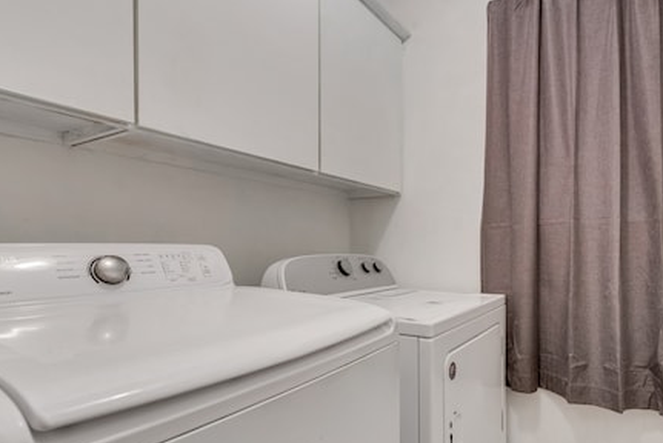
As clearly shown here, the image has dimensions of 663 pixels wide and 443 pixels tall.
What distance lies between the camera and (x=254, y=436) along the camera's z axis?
49 cm

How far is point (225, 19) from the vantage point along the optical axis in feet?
3.75

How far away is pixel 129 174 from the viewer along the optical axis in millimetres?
1291

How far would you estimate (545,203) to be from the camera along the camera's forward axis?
1441 millimetres

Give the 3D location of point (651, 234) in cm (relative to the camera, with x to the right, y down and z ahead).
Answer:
(116, 5, 119)

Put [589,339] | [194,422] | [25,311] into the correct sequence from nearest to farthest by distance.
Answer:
[194,422], [25,311], [589,339]

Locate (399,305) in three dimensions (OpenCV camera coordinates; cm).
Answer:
(25, 29, 127)

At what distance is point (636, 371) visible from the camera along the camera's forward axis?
119cm

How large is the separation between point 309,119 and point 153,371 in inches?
43.6

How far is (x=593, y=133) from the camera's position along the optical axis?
4.36 feet

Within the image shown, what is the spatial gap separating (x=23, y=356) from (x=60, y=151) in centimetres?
86

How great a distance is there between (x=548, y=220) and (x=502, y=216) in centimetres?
20

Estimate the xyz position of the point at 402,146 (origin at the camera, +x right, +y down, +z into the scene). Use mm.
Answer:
(387, -386, 1943)

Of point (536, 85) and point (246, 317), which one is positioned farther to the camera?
point (536, 85)

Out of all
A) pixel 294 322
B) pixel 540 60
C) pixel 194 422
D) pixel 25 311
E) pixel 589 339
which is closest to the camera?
pixel 194 422

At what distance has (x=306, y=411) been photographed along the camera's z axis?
0.55 meters

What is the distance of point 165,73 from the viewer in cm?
101

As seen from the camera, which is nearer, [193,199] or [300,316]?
[300,316]

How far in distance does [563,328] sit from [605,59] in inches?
41.7

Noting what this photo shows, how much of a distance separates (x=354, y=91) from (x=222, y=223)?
0.77 meters

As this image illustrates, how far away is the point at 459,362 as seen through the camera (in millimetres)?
1049

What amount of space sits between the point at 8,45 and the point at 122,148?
0.45m

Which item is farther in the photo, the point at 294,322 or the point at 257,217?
the point at 257,217
